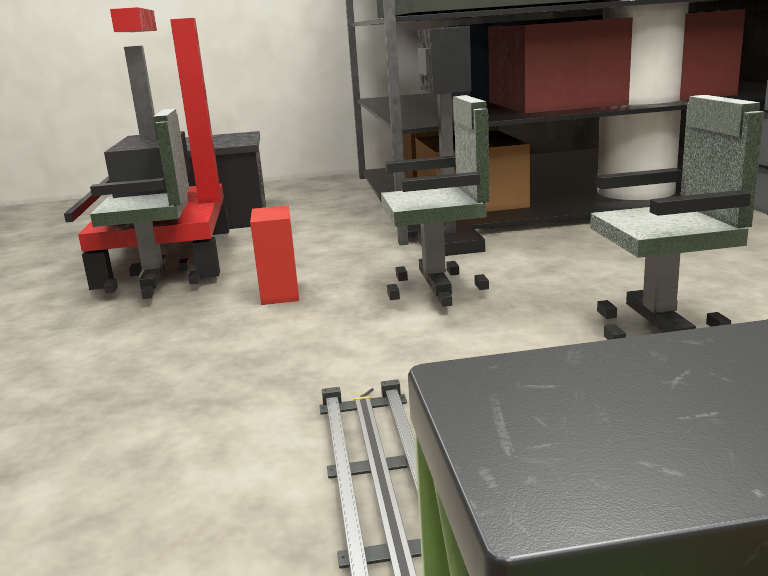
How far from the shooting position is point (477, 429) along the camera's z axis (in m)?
0.24

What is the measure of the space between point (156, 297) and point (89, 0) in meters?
3.65

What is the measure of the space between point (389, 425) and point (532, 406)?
93.16 inches

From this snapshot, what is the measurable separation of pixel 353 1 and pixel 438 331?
435.2 cm

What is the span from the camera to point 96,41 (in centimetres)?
642.7

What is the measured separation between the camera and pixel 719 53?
485.0 centimetres

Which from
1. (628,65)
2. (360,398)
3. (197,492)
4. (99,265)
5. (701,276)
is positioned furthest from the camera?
(628,65)

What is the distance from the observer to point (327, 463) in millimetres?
2379

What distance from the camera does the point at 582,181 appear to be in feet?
18.81

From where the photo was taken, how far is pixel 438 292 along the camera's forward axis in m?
3.53

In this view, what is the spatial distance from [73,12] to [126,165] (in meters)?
3.10

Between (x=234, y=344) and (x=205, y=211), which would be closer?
(x=234, y=344)

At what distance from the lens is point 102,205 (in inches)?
155.31

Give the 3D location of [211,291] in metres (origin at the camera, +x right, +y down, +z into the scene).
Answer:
(-0.967, 0.020, 4.076)

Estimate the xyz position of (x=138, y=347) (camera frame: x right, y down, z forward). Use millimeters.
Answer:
(-1145, 278, 3393)

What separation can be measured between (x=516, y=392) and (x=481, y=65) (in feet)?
18.87

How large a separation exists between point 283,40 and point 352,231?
253.0cm

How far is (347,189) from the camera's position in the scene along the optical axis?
6.43 meters

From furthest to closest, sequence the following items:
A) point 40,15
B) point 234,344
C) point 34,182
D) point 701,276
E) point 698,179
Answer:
1. point 34,182
2. point 40,15
3. point 701,276
4. point 234,344
5. point 698,179

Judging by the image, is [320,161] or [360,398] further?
[320,161]

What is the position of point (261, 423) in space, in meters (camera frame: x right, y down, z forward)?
(-0.447, 0.494, 2.652)

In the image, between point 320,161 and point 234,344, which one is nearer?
point 234,344

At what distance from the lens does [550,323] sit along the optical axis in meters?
3.34
